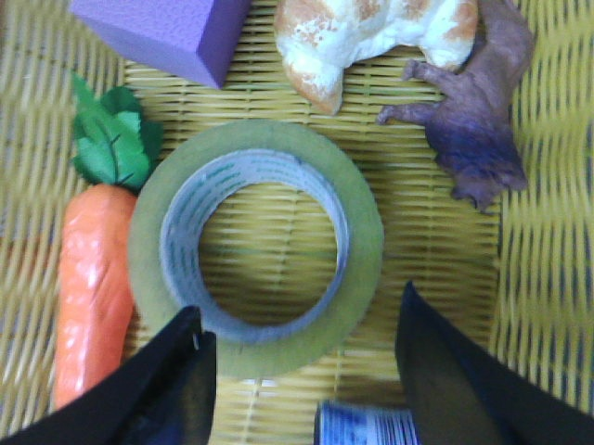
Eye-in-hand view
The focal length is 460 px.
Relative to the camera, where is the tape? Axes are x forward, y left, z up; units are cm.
(20.7, 2.8, 2.5)
